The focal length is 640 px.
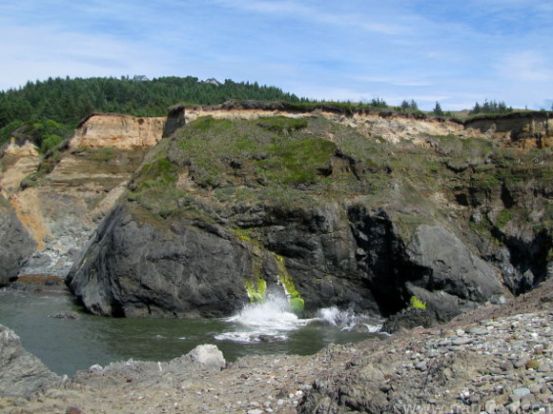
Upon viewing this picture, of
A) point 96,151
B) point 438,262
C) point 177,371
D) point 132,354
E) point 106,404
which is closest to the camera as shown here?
point 106,404

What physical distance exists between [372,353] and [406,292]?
1763 centimetres

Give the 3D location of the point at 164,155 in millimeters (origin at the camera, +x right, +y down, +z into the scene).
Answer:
(-7240, -3336, 41173)

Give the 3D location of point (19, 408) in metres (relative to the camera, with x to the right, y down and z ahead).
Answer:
(-5.47, 4.30, 13.79)

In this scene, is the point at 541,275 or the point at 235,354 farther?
the point at 541,275

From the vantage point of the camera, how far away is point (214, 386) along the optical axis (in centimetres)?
1600

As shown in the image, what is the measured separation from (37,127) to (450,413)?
60213 mm

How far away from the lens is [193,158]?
132 feet

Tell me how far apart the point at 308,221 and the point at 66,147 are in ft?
93.9

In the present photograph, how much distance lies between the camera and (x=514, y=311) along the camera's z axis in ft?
56.4

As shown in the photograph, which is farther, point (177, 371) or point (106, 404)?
point (177, 371)

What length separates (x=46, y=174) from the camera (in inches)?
2087

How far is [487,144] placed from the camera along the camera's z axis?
48.0 metres

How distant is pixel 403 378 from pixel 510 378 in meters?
2.22

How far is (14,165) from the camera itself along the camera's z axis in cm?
5709

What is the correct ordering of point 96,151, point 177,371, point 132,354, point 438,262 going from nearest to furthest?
point 177,371
point 132,354
point 438,262
point 96,151

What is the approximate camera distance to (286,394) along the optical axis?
14.7 meters

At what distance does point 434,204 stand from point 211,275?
660 inches

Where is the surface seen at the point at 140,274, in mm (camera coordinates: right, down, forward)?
(-6891, 3425, 32546)

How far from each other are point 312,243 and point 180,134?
14.0 meters

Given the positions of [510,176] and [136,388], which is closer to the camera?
[136,388]

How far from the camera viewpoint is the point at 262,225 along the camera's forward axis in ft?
116

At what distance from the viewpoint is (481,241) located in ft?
135
